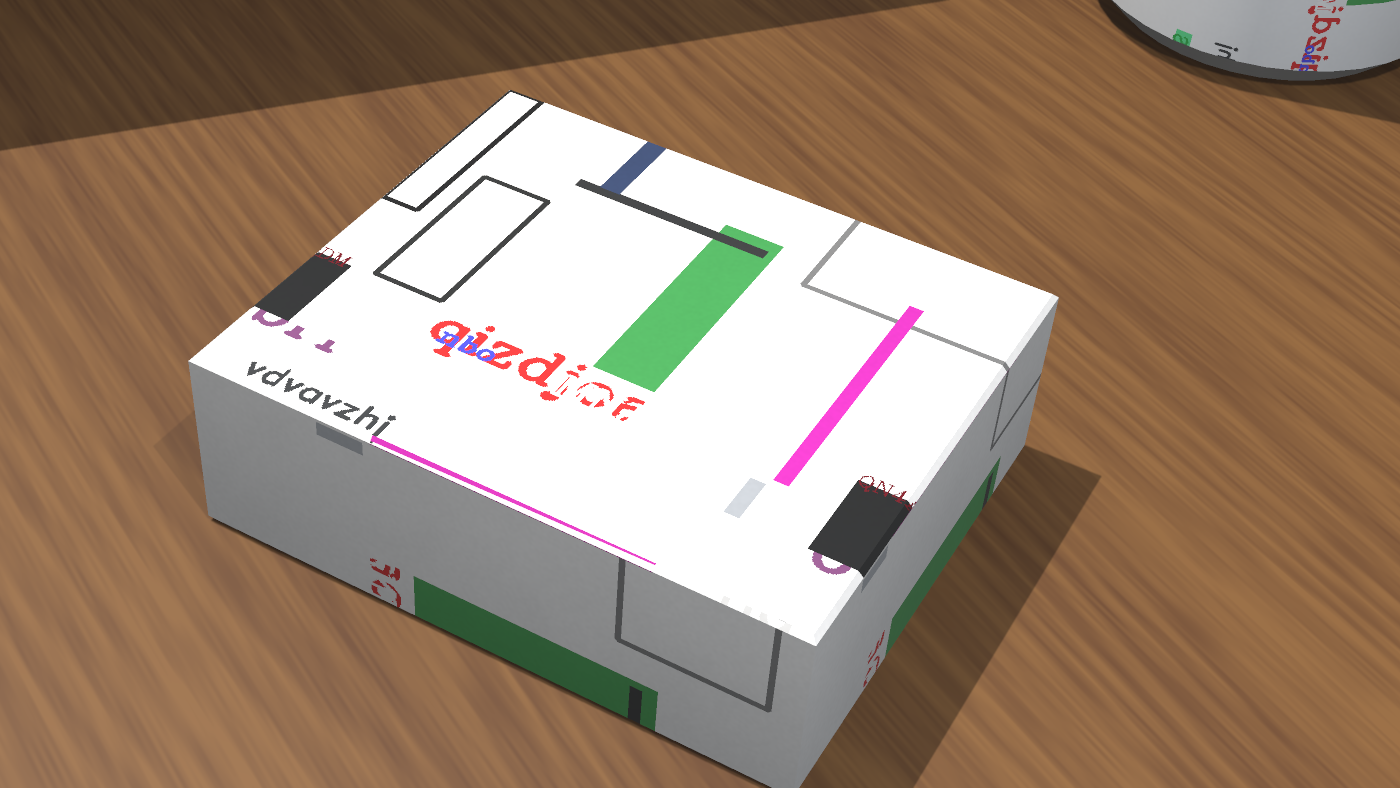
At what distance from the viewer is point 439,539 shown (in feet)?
0.884

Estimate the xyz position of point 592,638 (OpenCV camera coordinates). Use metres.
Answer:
(-0.014, 0.031, 0.265)

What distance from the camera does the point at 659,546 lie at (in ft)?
0.832

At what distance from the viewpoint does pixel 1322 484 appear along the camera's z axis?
31.5 centimetres

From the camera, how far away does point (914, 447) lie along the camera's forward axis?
0.886 ft

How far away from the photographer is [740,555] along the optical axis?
0.253m

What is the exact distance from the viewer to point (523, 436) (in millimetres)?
267

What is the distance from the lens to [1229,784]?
27.1 centimetres

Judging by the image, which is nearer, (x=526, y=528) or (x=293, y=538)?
(x=526, y=528)

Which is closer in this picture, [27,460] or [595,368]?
[595,368]

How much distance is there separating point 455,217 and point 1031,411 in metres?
0.090

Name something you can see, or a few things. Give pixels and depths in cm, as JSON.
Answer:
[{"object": "box", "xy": [628, 425], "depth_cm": 26.9}]

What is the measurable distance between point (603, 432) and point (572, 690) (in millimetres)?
35

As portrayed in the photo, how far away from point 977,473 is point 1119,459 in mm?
35

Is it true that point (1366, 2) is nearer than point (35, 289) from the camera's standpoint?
No

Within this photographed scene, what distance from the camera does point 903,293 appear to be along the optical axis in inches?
11.56

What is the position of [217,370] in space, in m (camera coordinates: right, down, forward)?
(-0.063, -0.003, 0.273)

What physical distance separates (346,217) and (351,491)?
0.087 meters
